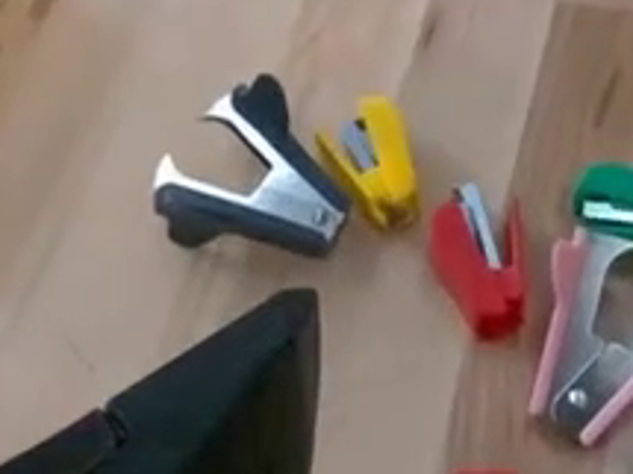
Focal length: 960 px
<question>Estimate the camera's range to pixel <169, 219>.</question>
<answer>291 millimetres</answer>
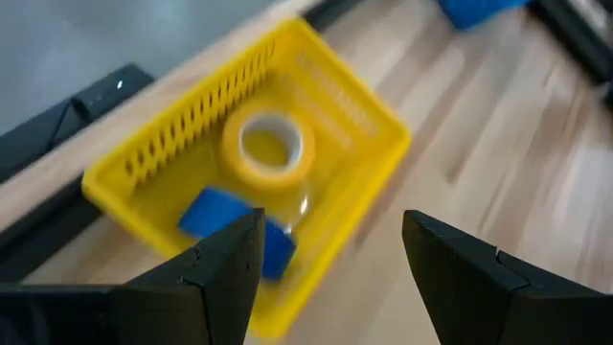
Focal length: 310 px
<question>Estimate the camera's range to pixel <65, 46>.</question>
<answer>997 millimetres</answer>
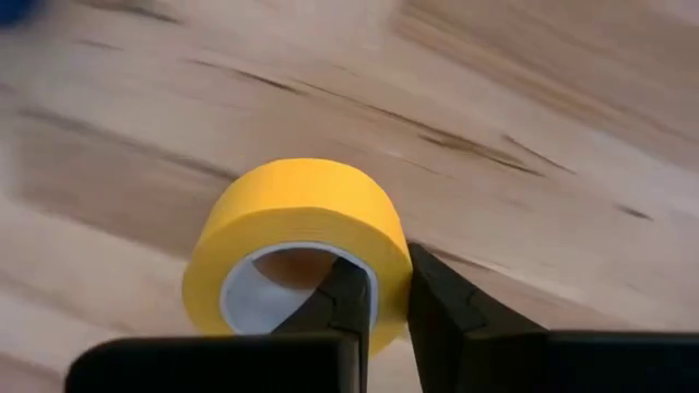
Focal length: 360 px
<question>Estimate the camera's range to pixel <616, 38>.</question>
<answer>94 millimetres</answer>
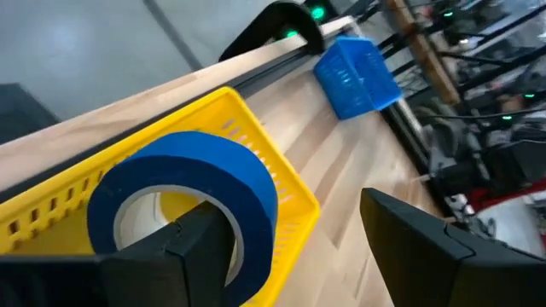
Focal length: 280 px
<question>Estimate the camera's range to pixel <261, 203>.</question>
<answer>82 millimetres</answer>
